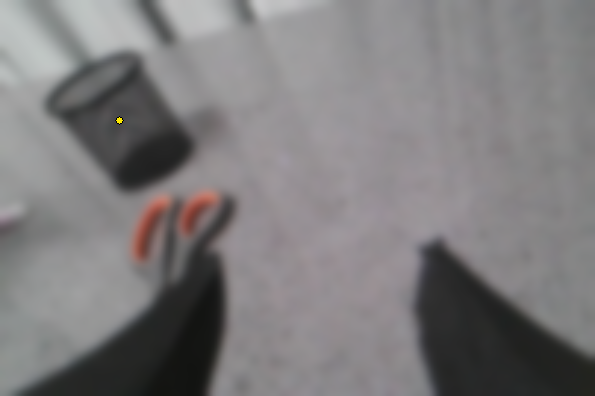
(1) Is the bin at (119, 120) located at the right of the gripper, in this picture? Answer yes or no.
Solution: no
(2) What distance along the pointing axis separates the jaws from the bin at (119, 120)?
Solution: 12.0 inches
